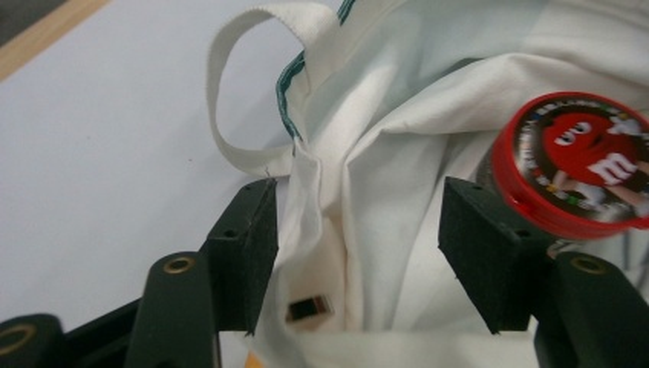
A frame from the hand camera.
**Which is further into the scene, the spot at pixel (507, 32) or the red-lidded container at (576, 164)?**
The spot at pixel (507, 32)

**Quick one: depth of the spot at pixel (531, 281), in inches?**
2.7 inches

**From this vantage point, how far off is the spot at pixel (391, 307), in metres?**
0.179 metres

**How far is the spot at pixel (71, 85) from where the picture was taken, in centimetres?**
27.7 centimetres

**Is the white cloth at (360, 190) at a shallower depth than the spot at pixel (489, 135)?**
Yes

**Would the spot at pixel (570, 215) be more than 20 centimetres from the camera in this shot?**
No

